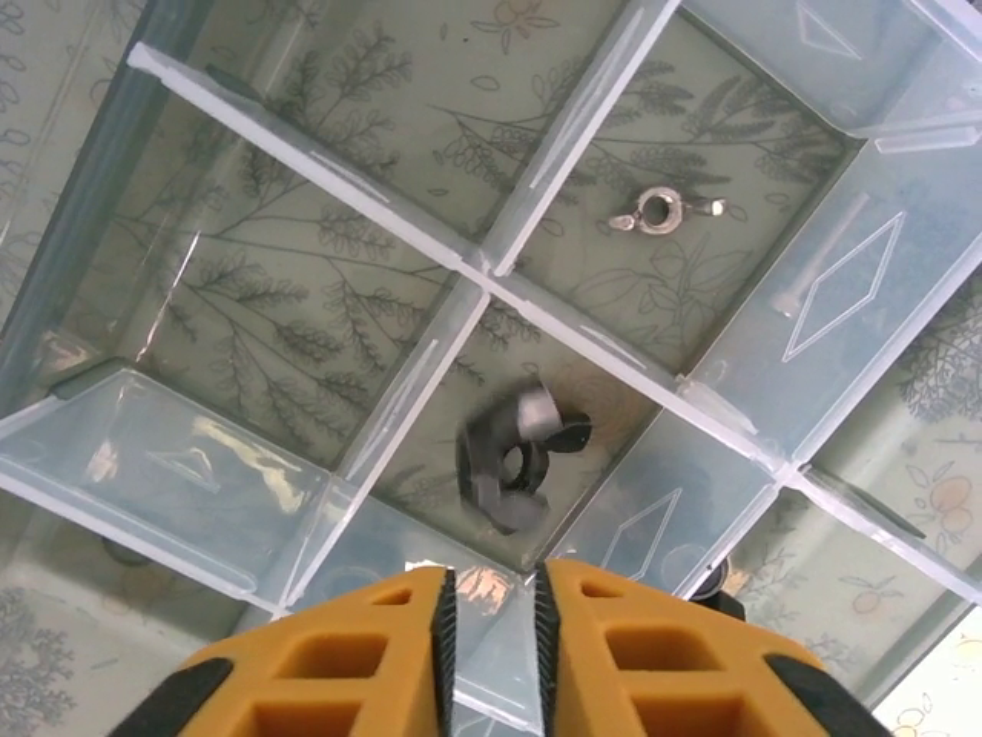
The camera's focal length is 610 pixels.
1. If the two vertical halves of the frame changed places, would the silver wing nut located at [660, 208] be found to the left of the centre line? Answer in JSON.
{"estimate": "yes"}
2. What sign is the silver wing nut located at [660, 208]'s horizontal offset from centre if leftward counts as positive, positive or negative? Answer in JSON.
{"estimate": "negative"}
